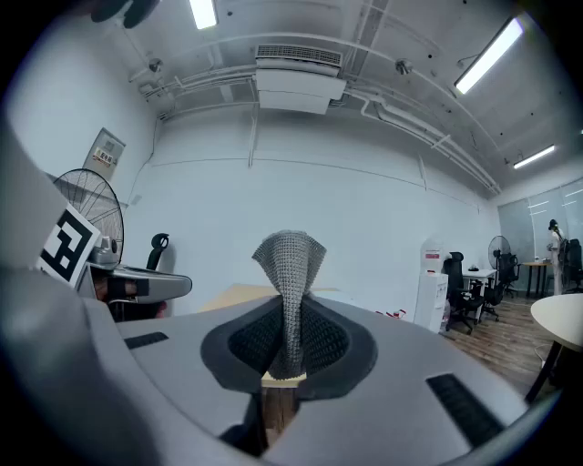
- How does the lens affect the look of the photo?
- It's a very wide fisheye view, with curved lines and dark corners.
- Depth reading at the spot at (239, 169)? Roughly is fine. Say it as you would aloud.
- One hundred fifty-four centimetres
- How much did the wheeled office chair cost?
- Can't tell from the photo.
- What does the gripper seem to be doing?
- Holding up a piece of grey fabric.
